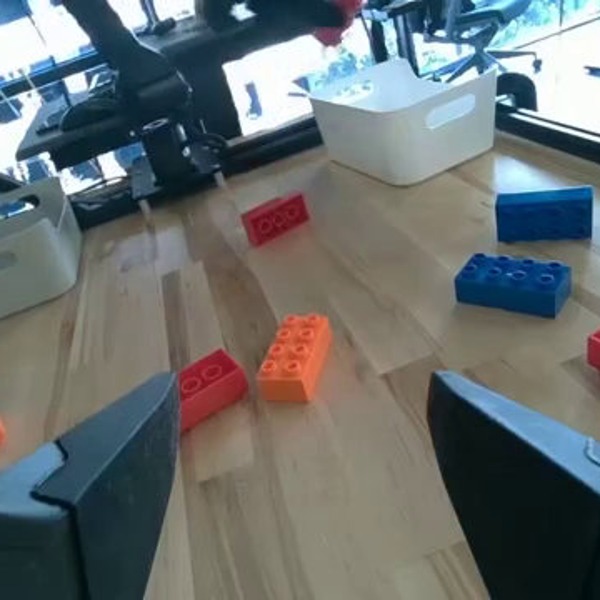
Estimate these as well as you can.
Sliding the blue block at [502, 282] straight sideways in the image until it meets the orange block at [287, 377], which direction would it travel: right or left?
1. left 2. right
Answer:
1.
Taking x as the pixel column, increasing rightward, which object would argmin over x return: the orange block at [287, 377] or the blue block at [502, 282]?
1. the orange block 2. the blue block
Answer:
1.
Once the picture is rotated 180 degrees, which would have the smaller top-origin y pixel value, the orange block at [287, 377] or the blue block at [502, 282]?
1. the blue block 2. the orange block
Answer:
2.
Which border of the frame, left or right, lies nearest the white bin at [405, 125]?
1. right 2. left
Answer:
1.
